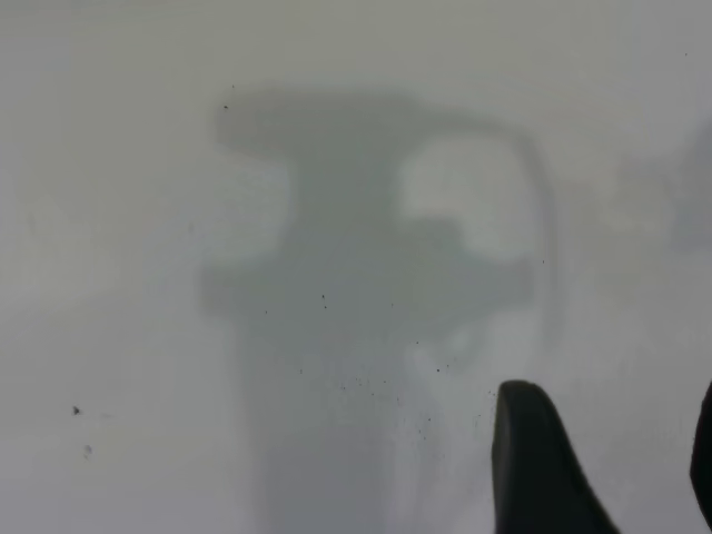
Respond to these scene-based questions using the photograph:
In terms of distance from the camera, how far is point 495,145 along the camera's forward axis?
12.69 inches

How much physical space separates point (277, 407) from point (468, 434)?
0.318 ft

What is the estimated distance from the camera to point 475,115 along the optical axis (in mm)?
320

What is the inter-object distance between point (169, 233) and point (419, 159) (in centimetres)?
12.3

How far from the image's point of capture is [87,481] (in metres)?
0.341

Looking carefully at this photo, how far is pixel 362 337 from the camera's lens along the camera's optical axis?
1.099 ft

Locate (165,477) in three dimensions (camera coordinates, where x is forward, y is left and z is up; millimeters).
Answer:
(343, 99, -101)

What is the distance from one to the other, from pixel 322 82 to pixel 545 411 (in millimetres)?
237

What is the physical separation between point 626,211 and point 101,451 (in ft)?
0.923

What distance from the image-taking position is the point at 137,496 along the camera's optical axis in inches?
13.53

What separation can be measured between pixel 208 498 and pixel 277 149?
0.178 metres

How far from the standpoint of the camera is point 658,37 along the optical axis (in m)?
0.317

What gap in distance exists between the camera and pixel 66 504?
13.50 inches

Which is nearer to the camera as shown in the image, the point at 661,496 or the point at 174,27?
the point at 174,27

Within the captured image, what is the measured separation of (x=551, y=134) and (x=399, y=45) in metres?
0.082

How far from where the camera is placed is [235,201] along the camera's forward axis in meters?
0.322

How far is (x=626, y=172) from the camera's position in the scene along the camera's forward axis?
0.326m

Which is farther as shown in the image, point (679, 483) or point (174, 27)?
point (679, 483)

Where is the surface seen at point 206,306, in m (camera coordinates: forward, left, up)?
(0.330, 0.076, -0.015)

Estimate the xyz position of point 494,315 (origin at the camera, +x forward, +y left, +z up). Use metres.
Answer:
(0.335, -0.064, -0.020)
